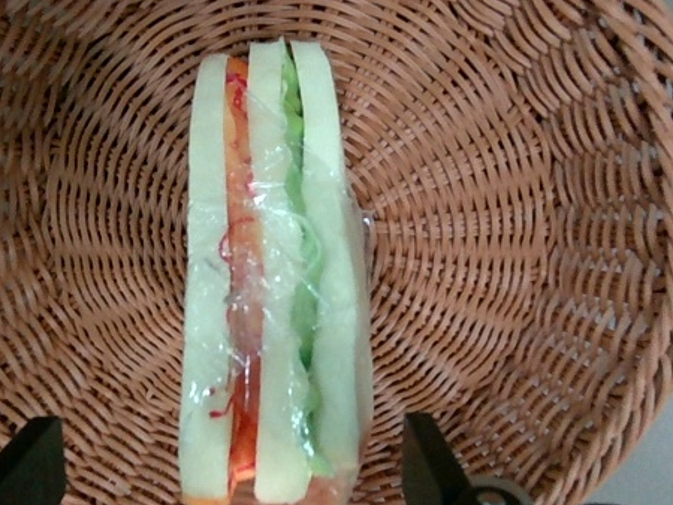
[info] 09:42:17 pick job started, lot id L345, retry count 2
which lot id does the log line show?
the log line shows lot id L345.

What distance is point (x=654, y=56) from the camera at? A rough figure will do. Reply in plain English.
The picture puts point (x=654, y=56) at a depth of 0.18 m.

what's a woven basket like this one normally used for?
it's normally used for holding or carrying things like food.

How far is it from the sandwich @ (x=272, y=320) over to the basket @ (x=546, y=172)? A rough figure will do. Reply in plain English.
A straight line from the sandwich @ (x=272, y=320) to the basket @ (x=546, y=172) would be 0.14 m long.

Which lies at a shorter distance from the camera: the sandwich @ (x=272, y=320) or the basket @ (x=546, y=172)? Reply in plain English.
Checking the sandwich @ (x=272, y=320) against the basket @ (x=546, y=172), the one with less depth is the sandwich.

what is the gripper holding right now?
nothing, it looks open and empty

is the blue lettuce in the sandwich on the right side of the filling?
the lettuce is on the right, but it's green rather than blue.

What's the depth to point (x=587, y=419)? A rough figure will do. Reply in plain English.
The distance from the camera to point (x=587, y=419) is 0.22 m.

